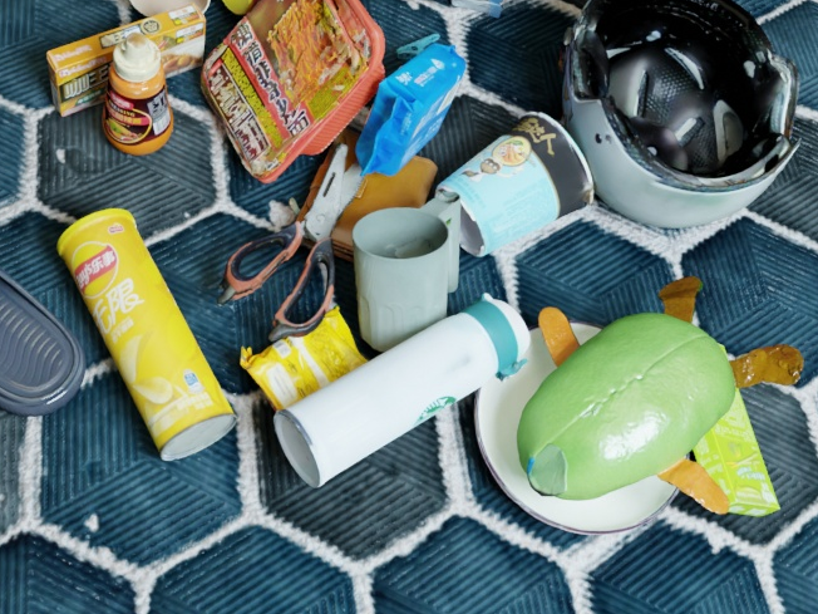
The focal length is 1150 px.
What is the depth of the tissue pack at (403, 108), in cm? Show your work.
Edges: (438, 41), (378, 173)
Physical span ≈ 13.8 cm
Apparent span = √((438 - 378)² + (173 - 41)²) = 145 px
Depth = focal length · physical span / apparent span = 1150 · 13.8 / 145 = 109.4 cm
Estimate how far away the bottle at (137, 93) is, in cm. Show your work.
Edges: (137, 31), (137, 155)
Physical span ≈ 11.3 cm
Apparent span = 155 - 31 = 124 px
Depth = focal length · physical span / apparent span = 1150 · 11.3 / 124 = 104.8 cm
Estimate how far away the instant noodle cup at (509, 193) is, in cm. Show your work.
Edges: (459, 245), (580, 149)
Physical span ≈ 14.5 cm
Apparent span = √((580 - 459)² + (245 - 149)²) = 154 px
Depth = focal length · physical span / apparent span = 1150 · 14.5 / 154 = 108.3 cm
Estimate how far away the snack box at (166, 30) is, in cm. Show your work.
Edges: (50, 85), (205, 33)
Physical span ≈ 15.7 cm
Apparent span = √((205 - 50)² + (85 - 33)²) = 163 px
Depth = focal length · physical span / apparent span = 1150 · 15.7 / 163 = 110.8 cm
